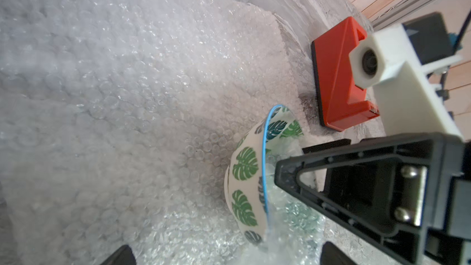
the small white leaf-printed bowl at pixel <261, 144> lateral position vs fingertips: right: 2.2 cm
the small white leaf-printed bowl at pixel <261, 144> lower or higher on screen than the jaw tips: higher
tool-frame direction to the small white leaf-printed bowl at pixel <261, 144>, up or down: up
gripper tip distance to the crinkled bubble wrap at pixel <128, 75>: 14.2 cm
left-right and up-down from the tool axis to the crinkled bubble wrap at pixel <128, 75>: left: 7.9 cm and up: 6.6 cm
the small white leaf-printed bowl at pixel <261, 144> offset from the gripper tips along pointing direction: 4.7 cm
